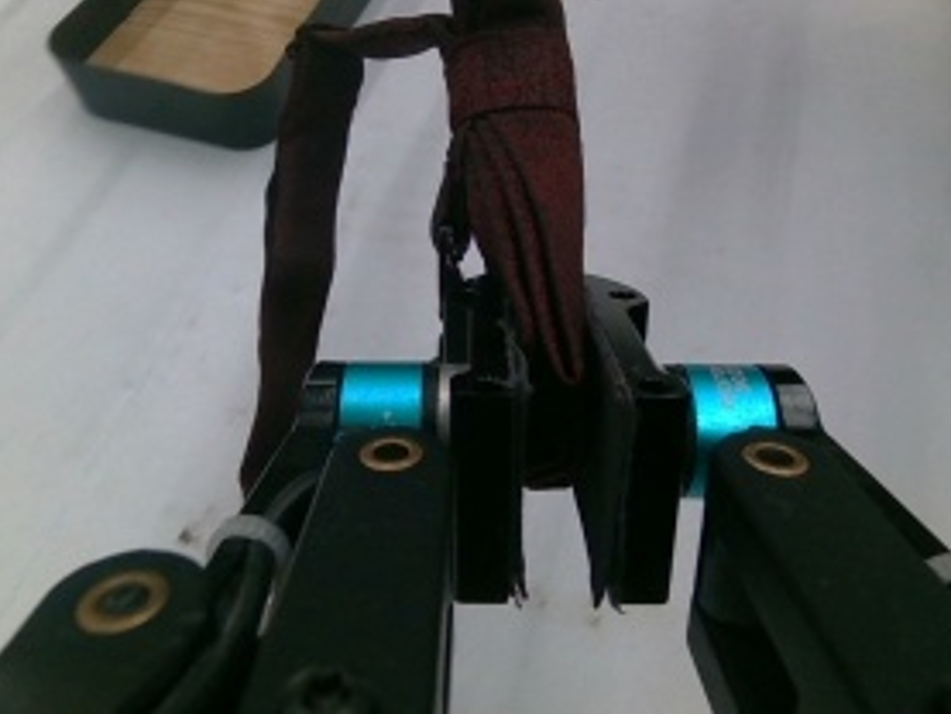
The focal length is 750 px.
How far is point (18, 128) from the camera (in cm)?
30.9
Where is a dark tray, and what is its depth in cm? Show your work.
Position in the image: (176, 97)
Endpoints: (63, 18), (355, 18)
Size in pixels = 355 − 63 = 292 px
Real size ≈ 12.1 cm
Distance from the camera = focal length × real size ÷ size in pixels = 750 × 12.1 ÷ 292 = 31.1 cm
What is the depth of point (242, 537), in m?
0.066
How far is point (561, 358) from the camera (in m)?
0.095
